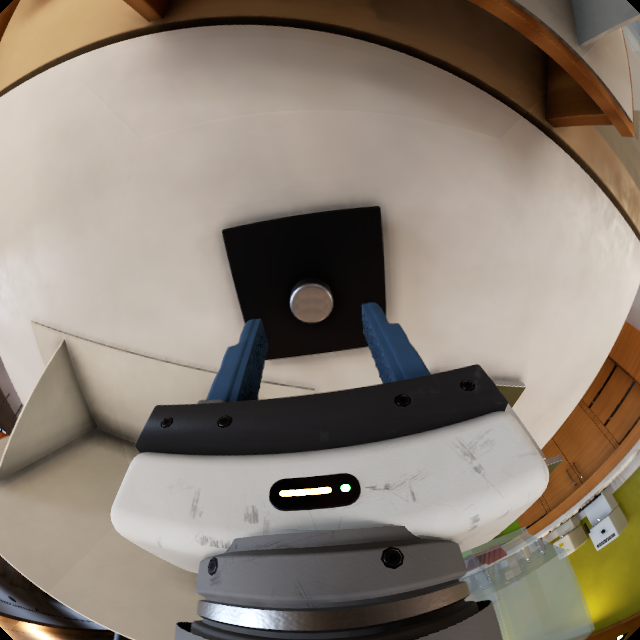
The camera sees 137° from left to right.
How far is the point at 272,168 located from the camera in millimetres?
181

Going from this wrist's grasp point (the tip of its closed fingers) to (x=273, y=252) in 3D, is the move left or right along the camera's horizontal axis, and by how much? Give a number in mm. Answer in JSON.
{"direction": "left", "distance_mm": 32}

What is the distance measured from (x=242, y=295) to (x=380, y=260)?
0.380ft

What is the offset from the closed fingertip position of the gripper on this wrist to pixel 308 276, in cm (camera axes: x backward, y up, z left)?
(-4.6, 3.8, 0.5)

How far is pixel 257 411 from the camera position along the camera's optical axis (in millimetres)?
72

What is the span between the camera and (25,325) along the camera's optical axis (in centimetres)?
22.5

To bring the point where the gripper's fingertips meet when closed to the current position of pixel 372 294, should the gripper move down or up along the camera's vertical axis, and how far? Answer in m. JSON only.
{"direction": "up", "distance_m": 0.024}

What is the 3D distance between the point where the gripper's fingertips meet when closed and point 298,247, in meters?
0.069

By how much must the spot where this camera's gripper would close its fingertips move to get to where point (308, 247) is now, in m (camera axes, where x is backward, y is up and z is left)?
(-0.035, 0.059, 0.005)

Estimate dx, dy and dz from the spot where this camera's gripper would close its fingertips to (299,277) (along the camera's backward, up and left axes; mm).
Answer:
(-46, 37, 12)

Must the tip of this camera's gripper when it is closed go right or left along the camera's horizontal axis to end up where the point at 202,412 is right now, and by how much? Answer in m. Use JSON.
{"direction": "left", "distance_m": 0.032}

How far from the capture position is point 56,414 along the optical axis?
0.214 m

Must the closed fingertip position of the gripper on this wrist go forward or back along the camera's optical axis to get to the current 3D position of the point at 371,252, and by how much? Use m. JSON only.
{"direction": "forward", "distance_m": 0.039}

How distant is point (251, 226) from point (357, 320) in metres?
0.117

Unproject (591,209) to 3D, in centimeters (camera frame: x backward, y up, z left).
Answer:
(-18.8, 13.8, -34.0)

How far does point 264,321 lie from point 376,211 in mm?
129

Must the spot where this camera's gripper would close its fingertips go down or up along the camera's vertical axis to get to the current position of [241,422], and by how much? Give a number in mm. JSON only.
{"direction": "down", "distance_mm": 25}

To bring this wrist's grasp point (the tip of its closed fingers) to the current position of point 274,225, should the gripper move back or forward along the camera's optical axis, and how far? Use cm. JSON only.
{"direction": "forward", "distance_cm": 2.6}

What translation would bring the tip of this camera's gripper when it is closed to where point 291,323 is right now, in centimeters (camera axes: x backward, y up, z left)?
(-6.4, 0.0, 2.0)

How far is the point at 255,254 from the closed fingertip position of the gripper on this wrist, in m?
0.079
